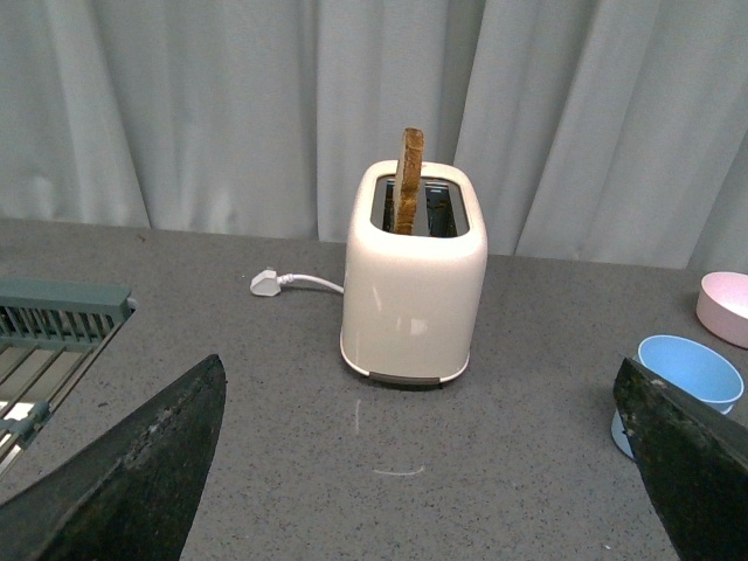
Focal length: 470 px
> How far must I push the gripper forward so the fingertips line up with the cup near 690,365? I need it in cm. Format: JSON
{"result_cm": 25.4}
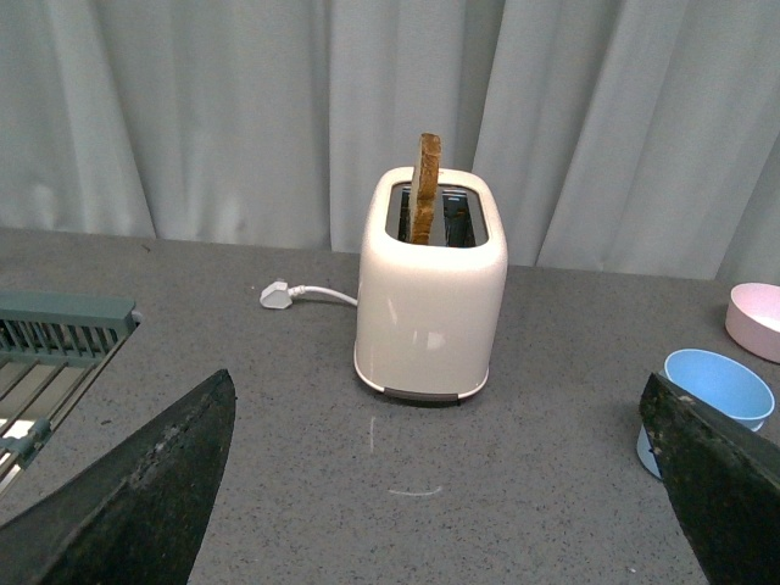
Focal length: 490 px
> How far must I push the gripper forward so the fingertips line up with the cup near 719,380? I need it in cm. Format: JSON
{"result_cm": 25.4}
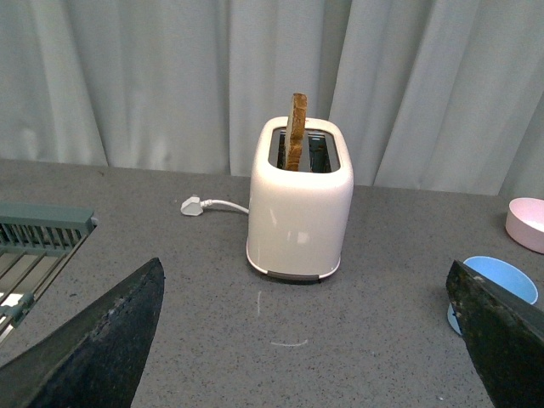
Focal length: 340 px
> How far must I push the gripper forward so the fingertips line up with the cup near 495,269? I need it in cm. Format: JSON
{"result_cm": 24.7}
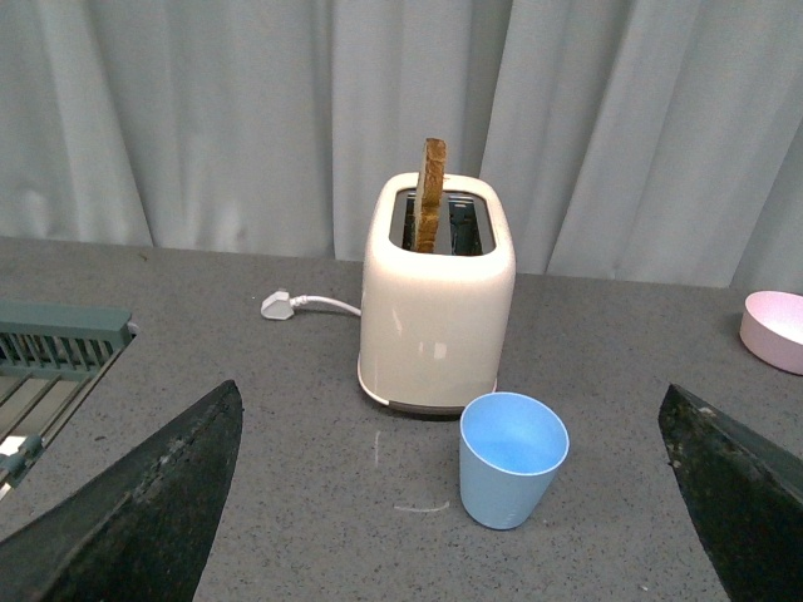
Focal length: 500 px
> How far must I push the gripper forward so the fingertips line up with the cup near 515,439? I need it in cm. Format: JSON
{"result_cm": 22.2}
